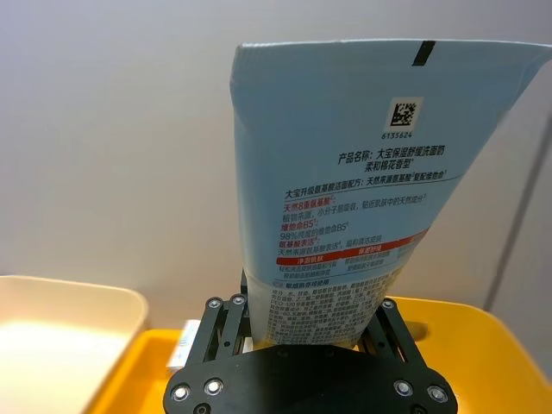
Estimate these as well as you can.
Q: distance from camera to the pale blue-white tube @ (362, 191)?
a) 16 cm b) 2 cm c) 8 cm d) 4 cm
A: c
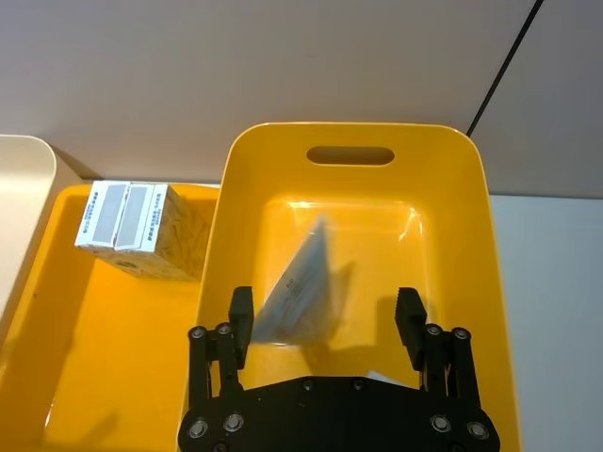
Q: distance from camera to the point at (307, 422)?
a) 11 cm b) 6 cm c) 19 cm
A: a
